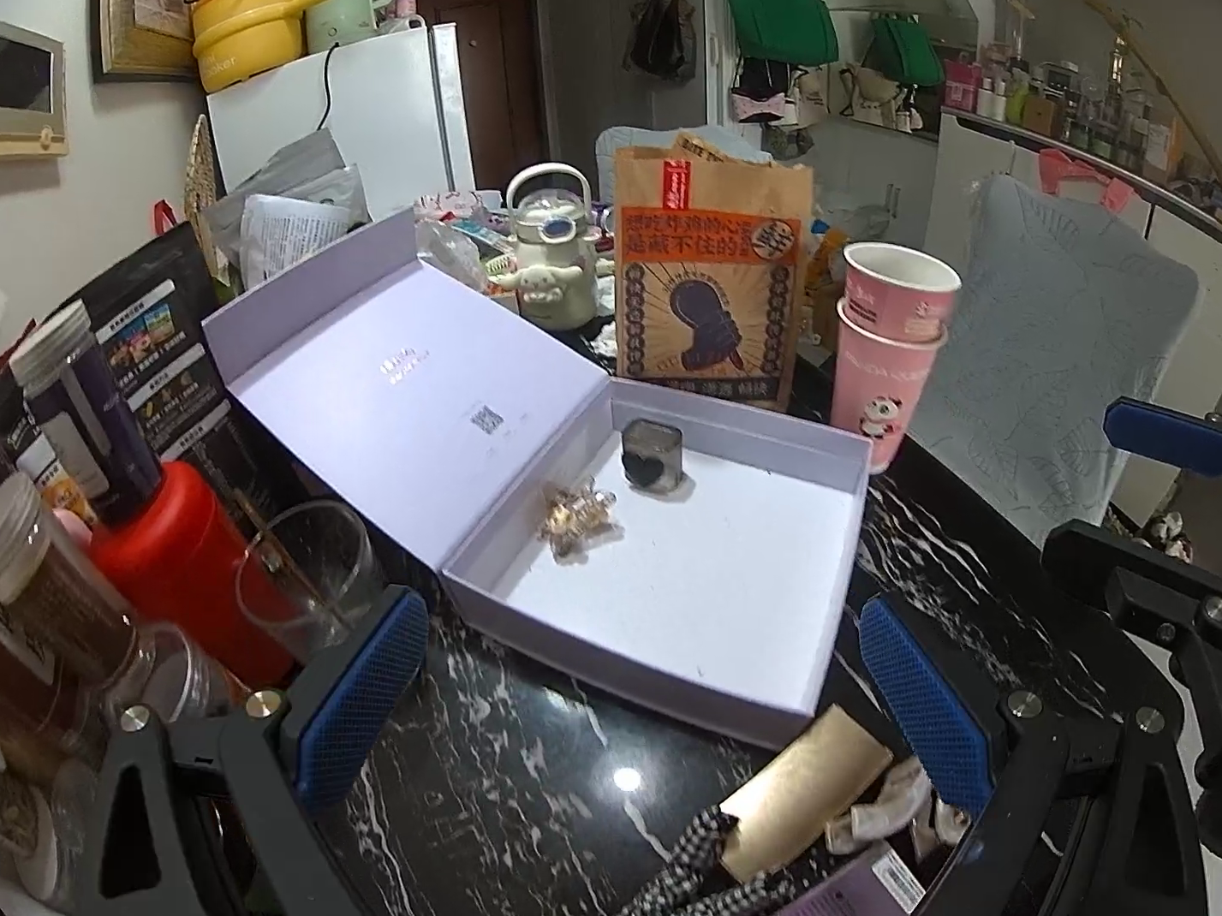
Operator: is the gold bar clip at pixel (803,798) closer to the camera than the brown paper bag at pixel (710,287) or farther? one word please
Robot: closer
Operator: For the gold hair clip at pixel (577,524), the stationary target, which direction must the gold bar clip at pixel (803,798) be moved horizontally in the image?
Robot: left
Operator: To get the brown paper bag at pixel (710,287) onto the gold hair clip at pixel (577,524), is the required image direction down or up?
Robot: down
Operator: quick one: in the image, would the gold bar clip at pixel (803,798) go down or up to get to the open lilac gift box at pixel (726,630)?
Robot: up
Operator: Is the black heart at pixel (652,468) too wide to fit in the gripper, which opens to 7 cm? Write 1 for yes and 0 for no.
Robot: 0
